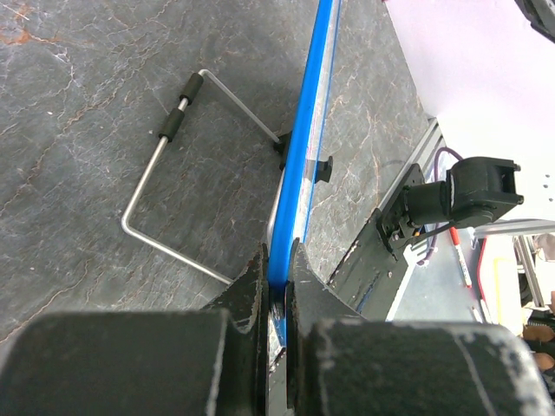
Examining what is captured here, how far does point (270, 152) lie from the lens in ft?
1.111

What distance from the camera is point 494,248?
33.96 inches

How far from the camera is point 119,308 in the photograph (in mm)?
214

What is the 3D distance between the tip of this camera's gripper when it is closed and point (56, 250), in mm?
136

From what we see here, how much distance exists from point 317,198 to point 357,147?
128 mm

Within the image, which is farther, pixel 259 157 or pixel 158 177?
pixel 259 157

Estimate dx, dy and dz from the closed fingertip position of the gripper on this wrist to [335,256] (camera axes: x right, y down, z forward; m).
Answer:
(0.063, 0.035, 0.244)

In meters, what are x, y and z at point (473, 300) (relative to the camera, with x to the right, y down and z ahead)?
(0.411, 0.198, 0.729)

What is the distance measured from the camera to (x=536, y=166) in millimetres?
707

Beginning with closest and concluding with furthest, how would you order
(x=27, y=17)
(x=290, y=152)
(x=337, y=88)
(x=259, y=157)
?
1. (x=290, y=152)
2. (x=27, y=17)
3. (x=259, y=157)
4. (x=337, y=88)

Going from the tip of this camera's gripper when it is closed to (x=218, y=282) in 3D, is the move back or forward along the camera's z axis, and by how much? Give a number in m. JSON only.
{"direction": "forward", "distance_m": 0.123}

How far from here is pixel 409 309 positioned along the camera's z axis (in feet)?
1.658

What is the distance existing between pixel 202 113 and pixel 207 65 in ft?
0.156

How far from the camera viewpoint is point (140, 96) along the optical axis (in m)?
0.247

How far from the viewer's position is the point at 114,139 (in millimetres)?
228

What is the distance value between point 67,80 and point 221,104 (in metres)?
0.122

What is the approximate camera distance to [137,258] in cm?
22.7

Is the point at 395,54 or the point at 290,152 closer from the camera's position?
the point at 290,152

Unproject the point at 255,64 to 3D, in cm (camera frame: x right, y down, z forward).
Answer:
(-2.8, -14.6, 34.2)

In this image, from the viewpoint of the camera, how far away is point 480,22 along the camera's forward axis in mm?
597

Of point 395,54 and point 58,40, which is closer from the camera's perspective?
point 58,40

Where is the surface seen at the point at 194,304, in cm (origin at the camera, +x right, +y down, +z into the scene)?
(-6.6, 7.2, 25.3)

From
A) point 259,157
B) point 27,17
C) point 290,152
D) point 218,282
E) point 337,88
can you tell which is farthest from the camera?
point 337,88

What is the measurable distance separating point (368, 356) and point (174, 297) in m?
0.231

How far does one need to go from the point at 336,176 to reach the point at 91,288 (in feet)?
0.964

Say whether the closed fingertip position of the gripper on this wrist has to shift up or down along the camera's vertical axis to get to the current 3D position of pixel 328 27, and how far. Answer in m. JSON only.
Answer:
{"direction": "up", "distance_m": 0.096}

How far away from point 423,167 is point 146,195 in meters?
0.549
